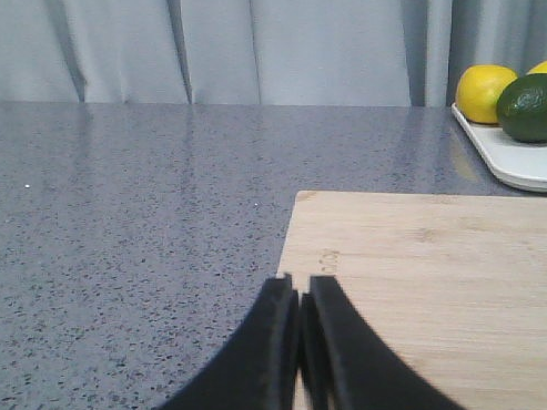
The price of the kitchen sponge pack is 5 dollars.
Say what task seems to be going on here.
The robot seems to be getting ready to move produce between the surfaces on the counter.
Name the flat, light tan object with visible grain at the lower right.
A wooden board
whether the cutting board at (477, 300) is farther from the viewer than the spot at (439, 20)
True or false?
false
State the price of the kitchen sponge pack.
5 dollars
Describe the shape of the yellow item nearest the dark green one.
It is rounded, with smooth curved sides.
